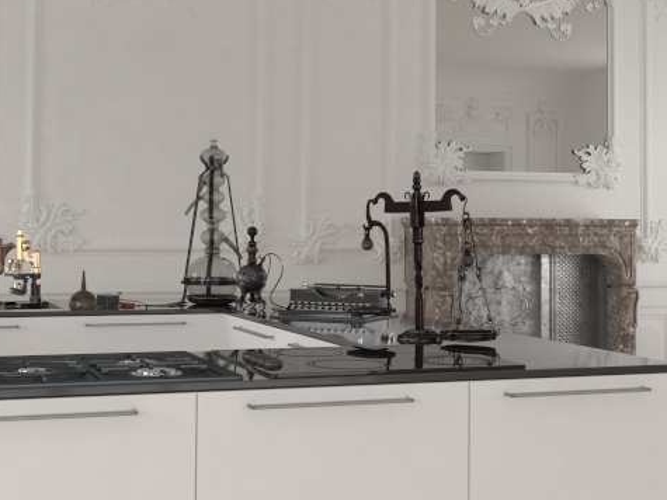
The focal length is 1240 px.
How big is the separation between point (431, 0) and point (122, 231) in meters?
2.56

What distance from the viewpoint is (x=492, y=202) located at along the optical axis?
27.7 ft

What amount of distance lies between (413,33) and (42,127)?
252cm

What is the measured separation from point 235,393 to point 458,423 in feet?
1.74

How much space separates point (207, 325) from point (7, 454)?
2.25m

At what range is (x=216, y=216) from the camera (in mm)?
4891

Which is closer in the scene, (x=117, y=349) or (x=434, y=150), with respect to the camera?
(x=117, y=349)

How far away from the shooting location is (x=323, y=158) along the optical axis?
799cm

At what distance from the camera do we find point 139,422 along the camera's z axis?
101 inches

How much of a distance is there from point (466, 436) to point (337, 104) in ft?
17.6

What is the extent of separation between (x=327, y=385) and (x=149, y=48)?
518cm

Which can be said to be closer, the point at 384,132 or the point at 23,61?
the point at 23,61

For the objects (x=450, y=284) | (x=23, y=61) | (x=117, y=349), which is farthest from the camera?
(x=450, y=284)

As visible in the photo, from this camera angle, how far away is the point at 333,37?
7.99 metres

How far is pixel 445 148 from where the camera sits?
8.29 metres

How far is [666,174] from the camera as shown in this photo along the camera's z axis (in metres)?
8.92

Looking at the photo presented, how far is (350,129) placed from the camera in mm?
8047

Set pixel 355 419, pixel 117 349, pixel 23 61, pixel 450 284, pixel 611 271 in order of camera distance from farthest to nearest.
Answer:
pixel 611 271 > pixel 450 284 > pixel 23 61 > pixel 117 349 > pixel 355 419

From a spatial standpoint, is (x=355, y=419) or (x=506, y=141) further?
(x=506, y=141)

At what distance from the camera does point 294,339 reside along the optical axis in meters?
3.97

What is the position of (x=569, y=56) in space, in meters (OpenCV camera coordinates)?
(1.65, -1.35, 8.62)

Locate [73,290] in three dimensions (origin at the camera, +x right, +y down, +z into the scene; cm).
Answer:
(-155, 24, 740)

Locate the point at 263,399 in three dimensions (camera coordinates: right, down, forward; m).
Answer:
(-0.15, 0.32, 2.66)
